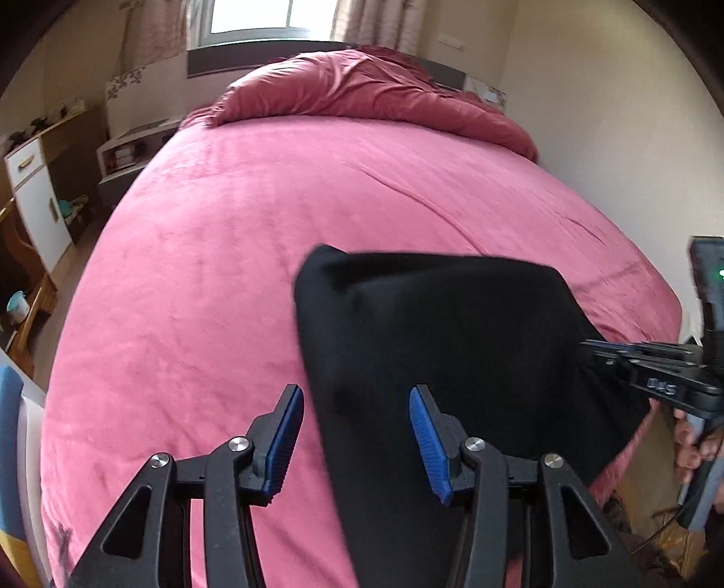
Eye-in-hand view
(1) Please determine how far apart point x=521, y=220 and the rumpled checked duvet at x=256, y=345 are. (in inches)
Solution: No rumpled checked duvet in view.
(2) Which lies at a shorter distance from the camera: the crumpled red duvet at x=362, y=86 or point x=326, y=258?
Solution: point x=326, y=258
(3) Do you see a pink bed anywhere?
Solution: Yes.
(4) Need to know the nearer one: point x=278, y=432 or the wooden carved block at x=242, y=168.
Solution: Not in this picture.
